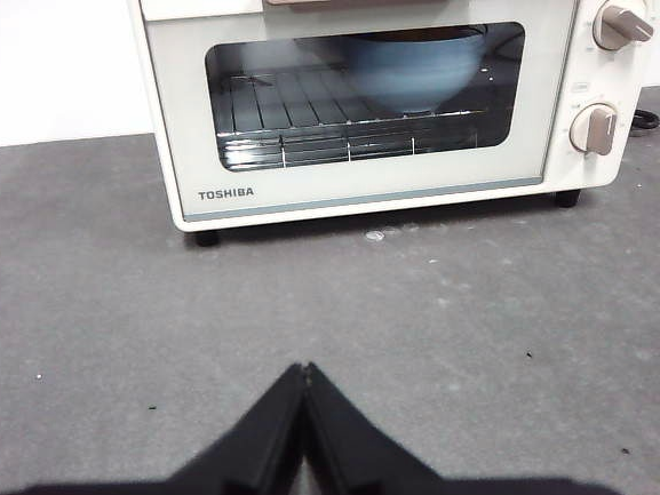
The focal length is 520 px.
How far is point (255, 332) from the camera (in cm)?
32.9
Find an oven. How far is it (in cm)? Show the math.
Pixel: (374, 170)
Endpoints: (153, 123), (631, 123)
Span in pixels = 631 - 153 = 478 px
Actual span: about 35.2 cm
Depth = focal length * actual span / span in pixels = 520 * 35.2 / 478 = 38.3 cm
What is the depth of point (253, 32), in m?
0.33
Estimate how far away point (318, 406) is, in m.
0.10
